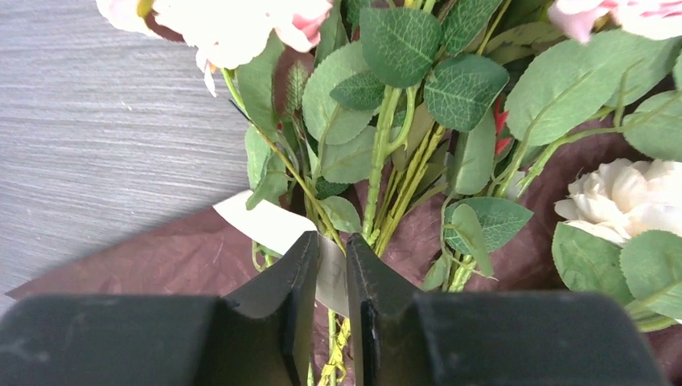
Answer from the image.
Going by the picture alone, is the stem at column 482, row 47 up or down from the flower at column 623, row 203? One word. Return JSON.
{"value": "up"}
Is the stem at column 482, row 47 on the right-hand or left-hand side of the flower at column 623, row 203 in this picture? Return JSON.
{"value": "left"}
Is the gripper's fingertip position past the stem at column 482, row 47 after moving 0.1 metres forward? Return JSON.
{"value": true}
